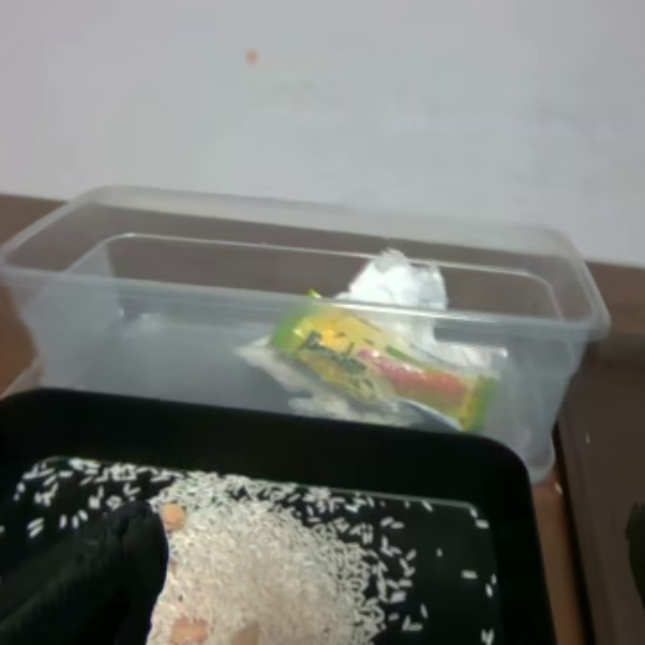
(1) Ignoring left-right and up-down, how far ahead of the fingers along the gripper's axis is the black tray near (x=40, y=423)?
Solution: Around 18.2 cm forward.
(2) How far is the black tray laterally from where the fingertips are?
Solution: 18.8 cm to the left, approximately.
